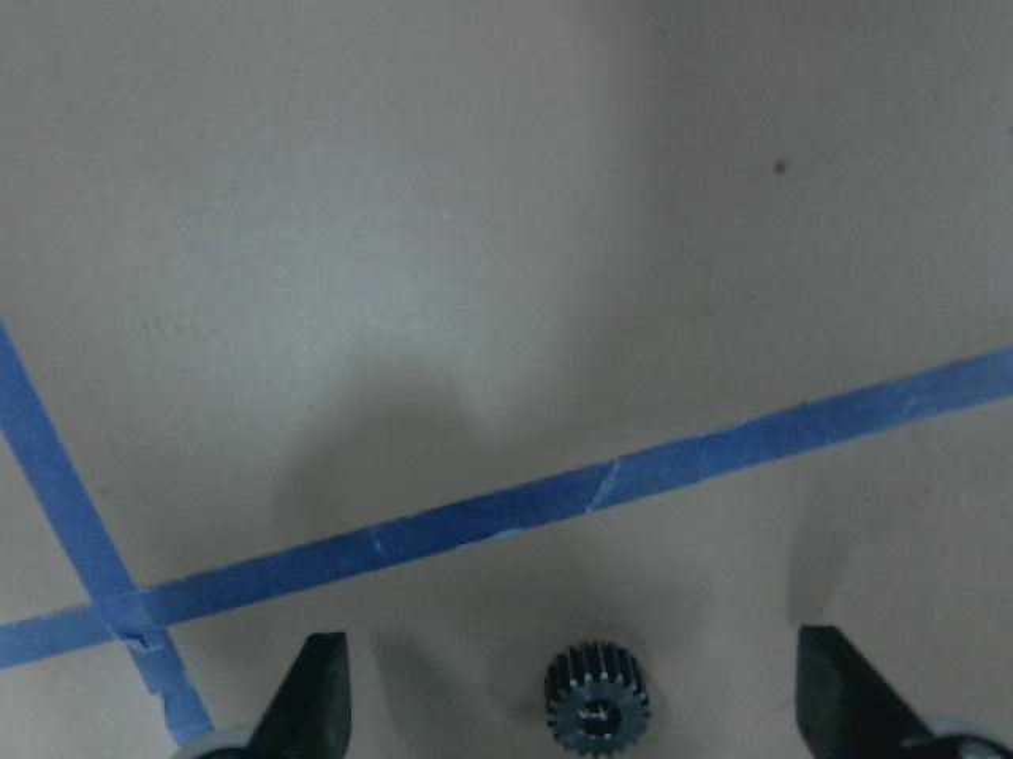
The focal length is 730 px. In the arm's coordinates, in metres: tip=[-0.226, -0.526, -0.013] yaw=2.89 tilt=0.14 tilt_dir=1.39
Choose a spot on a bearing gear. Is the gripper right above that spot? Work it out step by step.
Bearing gear: at (595, 694)
Going straight down, the gripper lands at: (567, 645)
Error right in the picture: about 0.006 m
Error up in the picture: about -0.006 m
Picture right, in the arm's axes = (cos(yaw), sin(yaw)) = (cos(2.89), sin(2.89)) = (-0.969, 0.249)
Picture up, in the arm's axes = (-sin(yaw), cos(yaw)) = (-0.249, -0.969)
Move = error right * picture right + error up * picture up = 0.006 * (-0.969, 0.249) + (-0.006) * (-0.249, -0.969) = (-0.004, 0.007) m
New position = tip + move = (-0.226, -0.526) + (-0.004, 0.007) = (-0.230, -0.519) m
Length of the move = sqrt((-0.004)^2 + 0.007^2) = 0.008 m
Lined up (within 0.02 m)? 0.008 < 0.02, so yes
